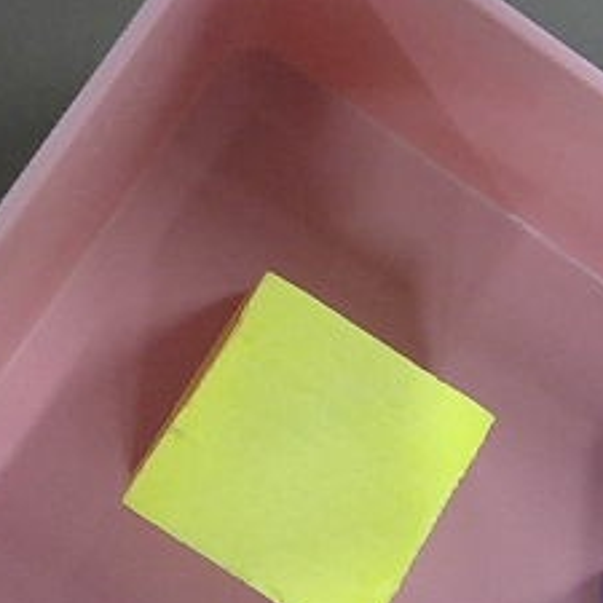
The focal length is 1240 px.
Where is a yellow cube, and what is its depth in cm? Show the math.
Location: (312, 456)
Edge pixels: (191, 384), (428, 535)
Size in pixels = √((428 - 191)² + (535 - 384)²) = 281 px
Real size ≈ 6.3 cm
Distance = focal length × real size / size in pixels = 1240 × 6.3 / 281 = 27.8 cm
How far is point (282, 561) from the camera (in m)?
0.273
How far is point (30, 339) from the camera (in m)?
0.332
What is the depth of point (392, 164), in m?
0.349
